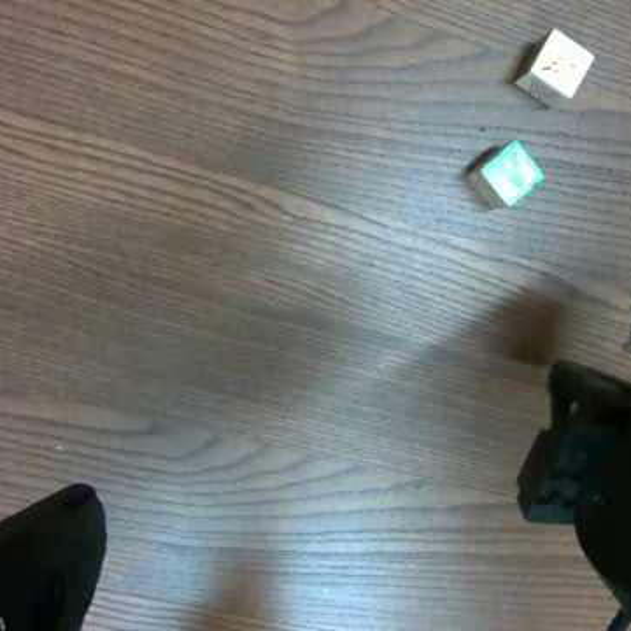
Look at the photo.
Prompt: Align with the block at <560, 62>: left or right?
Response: right

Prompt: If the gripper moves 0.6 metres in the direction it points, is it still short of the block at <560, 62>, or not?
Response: No.

